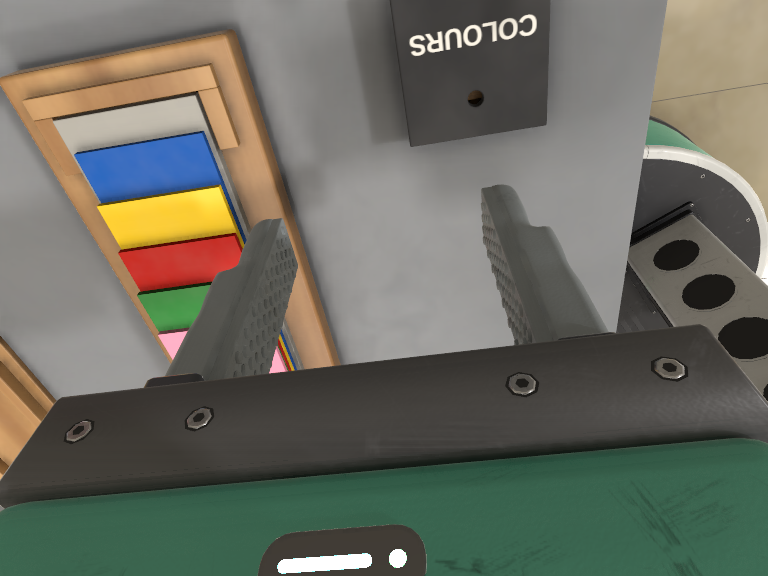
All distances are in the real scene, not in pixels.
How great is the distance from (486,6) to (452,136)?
1.83 inches

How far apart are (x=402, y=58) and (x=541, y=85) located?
0.054 m

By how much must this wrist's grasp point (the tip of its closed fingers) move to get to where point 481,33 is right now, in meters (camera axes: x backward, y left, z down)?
(-0.009, -0.035, -0.071)

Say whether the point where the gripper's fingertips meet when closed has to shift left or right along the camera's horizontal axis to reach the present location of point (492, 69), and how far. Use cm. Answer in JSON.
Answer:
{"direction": "right", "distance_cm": 4.0}

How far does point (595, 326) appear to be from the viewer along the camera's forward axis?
9.6cm

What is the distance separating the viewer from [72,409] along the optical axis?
0.273 feet

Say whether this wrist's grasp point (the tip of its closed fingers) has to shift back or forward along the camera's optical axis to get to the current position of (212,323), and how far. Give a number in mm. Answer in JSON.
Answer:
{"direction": "back", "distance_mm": 46}

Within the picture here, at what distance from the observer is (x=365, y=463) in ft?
0.215

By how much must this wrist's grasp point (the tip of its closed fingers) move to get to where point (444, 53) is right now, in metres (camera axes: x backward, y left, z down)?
(-0.014, -0.022, -0.066)

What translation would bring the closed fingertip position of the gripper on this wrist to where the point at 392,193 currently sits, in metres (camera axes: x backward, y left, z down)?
(-0.065, -0.004, -0.025)

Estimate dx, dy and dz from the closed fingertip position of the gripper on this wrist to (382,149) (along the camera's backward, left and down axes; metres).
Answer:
(-0.052, 0.001, -0.042)

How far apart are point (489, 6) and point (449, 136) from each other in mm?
47

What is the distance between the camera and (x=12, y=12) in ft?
0.606

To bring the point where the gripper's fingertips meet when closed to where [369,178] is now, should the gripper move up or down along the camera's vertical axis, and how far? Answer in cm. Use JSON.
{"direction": "up", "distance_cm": 3.1}

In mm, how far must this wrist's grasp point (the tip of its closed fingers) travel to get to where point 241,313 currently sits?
62

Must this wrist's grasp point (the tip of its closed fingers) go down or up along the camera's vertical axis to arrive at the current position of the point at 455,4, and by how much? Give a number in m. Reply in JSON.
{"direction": "up", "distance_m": 0.078}

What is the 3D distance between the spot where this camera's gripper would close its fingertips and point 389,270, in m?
0.092

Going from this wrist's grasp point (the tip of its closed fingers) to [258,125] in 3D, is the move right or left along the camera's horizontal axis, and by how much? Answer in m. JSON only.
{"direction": "left", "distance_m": 0.052}

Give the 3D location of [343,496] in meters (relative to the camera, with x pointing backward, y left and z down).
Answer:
(-0.061, 0.005, 0.026)

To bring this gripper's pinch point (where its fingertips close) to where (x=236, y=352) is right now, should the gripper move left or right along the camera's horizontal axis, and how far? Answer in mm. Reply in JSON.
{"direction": "left", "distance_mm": 34}
